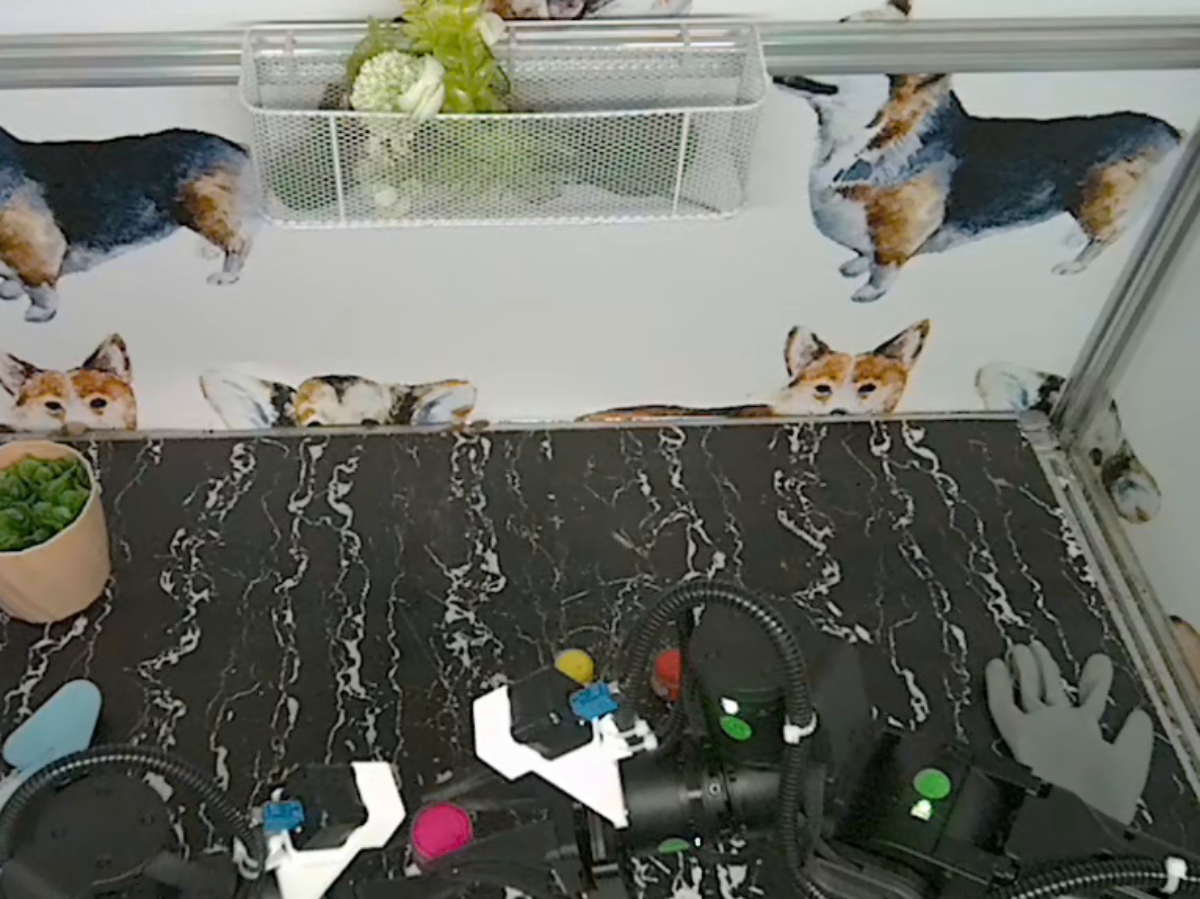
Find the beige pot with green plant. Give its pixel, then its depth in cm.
(19, 517), 101.7 cm
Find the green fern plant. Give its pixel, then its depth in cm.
(437, 55), 83.9 cm
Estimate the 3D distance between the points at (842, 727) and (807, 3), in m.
0.683
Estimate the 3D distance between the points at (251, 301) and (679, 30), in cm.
47.9
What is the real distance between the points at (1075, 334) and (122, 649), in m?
0.997
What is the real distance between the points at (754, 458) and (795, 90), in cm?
37.1
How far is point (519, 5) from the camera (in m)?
0.949
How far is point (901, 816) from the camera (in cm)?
52.4
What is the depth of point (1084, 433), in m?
1.266
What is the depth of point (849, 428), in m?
1.250
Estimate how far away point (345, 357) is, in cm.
123.7
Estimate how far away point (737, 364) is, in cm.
123.9
